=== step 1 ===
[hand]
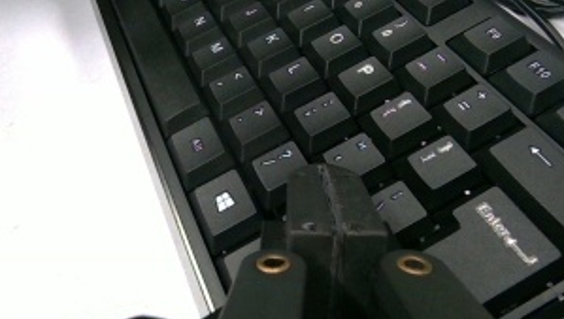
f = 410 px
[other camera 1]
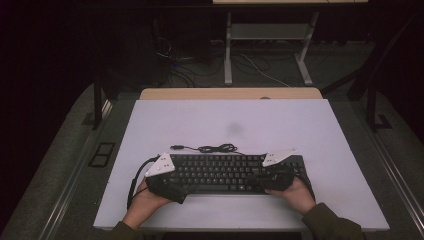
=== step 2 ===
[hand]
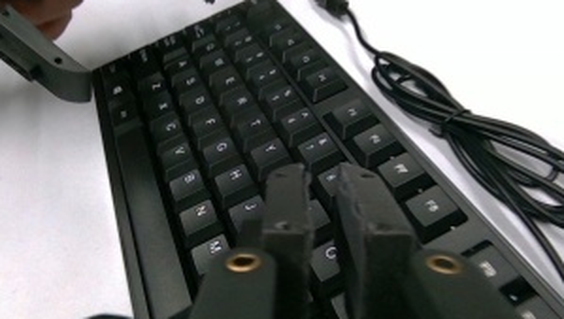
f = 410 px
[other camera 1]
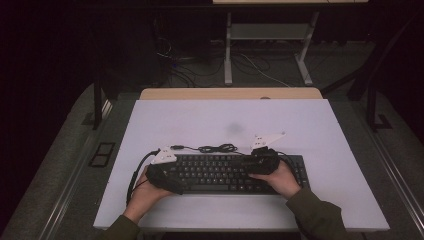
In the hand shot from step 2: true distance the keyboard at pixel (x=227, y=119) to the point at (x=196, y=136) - 2 cm
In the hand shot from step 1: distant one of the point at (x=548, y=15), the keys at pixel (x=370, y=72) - The point at (x=548, y=15)
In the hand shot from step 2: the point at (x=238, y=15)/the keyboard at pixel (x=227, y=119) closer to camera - The keyboard at pixel (x=227, y=119)
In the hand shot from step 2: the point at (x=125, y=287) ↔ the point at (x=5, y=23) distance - 12 cm
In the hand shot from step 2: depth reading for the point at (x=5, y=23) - 16 cm
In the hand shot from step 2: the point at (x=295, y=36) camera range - 23 cm
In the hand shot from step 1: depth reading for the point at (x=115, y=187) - 15 cm
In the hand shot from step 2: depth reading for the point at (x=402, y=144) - 17 cm
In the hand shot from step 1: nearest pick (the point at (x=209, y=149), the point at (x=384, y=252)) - The point at (x=384, y=252)
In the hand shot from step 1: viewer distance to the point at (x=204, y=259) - 12 cm
